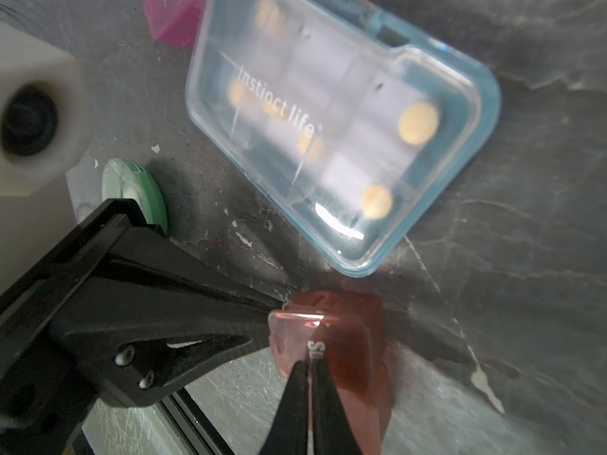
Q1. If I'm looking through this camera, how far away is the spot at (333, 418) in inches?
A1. I'd estimate 2.6 inches.

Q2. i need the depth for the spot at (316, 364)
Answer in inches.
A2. Maybe 3.5 inches.

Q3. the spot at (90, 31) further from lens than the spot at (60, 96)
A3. yes

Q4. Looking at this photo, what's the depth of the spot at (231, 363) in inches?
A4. It's 7.2 inches away.

